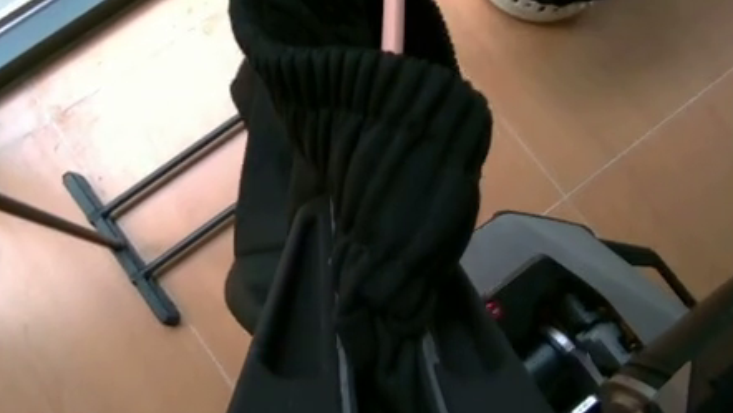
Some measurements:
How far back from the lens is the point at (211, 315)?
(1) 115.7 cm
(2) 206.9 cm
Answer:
1
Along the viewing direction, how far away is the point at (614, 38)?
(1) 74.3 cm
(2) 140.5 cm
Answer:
2
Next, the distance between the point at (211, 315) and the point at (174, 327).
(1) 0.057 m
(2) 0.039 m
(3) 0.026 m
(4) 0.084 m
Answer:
4
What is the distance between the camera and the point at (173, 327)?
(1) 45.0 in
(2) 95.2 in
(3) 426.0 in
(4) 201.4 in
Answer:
1
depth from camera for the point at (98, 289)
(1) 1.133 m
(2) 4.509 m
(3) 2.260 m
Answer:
1
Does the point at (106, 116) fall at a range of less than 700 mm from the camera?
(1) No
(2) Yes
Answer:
1
